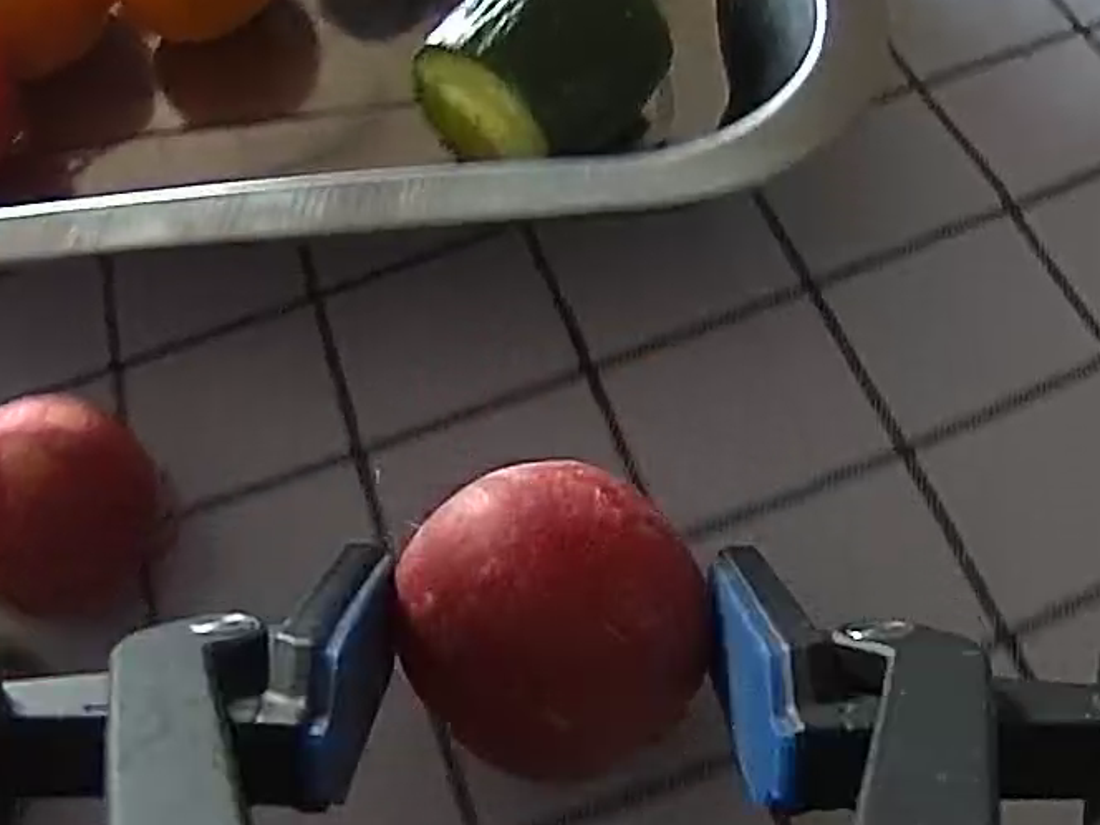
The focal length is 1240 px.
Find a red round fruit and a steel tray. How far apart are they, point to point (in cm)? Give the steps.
Red round fruit: at (552, 602), depth ≈ 11.7 cm
Steel tray: at (285, 131), depth ≈ 25.2 cm
Difference in the image plane ≈ 8.4 cm
Depth difference = 25.2 - 11.7 = 13.5 cm
Distance = sqrt(difference in the image plane^2 + depth difference^2) = sqrt(8.4^2 + 13.5^2) = 15.9 cm
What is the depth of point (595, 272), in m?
0.216
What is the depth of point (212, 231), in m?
0.190
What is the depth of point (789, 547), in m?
0.180
